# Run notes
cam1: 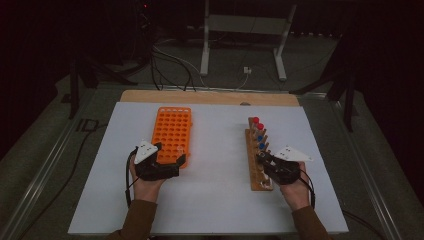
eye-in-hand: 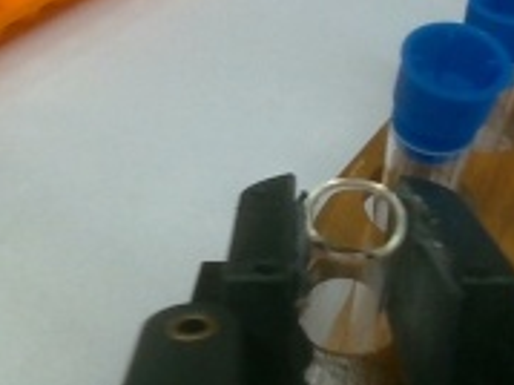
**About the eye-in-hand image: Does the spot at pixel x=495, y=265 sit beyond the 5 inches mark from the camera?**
no

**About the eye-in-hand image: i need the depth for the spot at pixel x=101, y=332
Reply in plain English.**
The spot at pixel x=101, y=332 is at a depth of 8.0 inches.

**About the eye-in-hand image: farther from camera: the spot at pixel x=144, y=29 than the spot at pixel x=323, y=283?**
yes

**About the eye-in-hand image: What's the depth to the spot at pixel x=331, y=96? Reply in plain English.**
The z-distance from the camera to the spot at pixel x=331, y=96 is 11.2 inches.

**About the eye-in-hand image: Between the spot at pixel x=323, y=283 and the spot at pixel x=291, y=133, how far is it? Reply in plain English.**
The real-world distance between the spot at pixel x=291, y=133 and the spot at pixel x=323, y=283 is approximately 7.3 inches.

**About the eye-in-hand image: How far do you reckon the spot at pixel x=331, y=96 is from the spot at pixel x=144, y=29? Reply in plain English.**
The vector from the spot at pixel x=331, y=96 to the spot at pixel x=144, y=29 has a length of 4.2 inches.

